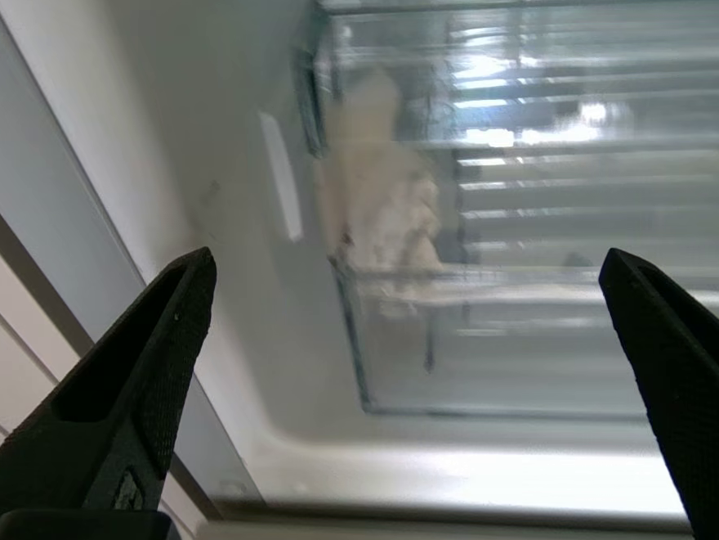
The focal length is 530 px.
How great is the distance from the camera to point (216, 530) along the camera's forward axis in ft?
0.787

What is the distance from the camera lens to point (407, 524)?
236mm

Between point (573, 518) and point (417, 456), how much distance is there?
0.077 m

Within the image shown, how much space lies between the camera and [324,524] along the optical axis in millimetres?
240

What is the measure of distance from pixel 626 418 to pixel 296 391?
13.0cm

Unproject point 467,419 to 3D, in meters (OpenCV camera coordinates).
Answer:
(0.043, 0.060, 0.213)

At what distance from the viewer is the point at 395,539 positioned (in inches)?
9.11

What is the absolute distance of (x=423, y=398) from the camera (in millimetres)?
215

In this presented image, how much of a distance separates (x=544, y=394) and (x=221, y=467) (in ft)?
0.459

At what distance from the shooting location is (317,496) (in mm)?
236

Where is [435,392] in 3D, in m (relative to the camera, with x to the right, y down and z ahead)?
(0.030, 0.049, 0.213)

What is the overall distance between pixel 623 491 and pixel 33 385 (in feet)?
0.811

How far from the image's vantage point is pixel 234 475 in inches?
9.24

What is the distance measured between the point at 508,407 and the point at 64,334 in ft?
0.577

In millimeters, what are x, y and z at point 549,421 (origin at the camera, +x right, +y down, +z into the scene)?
(75, 60, 209)

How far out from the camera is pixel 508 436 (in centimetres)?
20.8

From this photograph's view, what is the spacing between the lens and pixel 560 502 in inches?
8.60

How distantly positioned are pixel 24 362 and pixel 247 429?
0.093 m
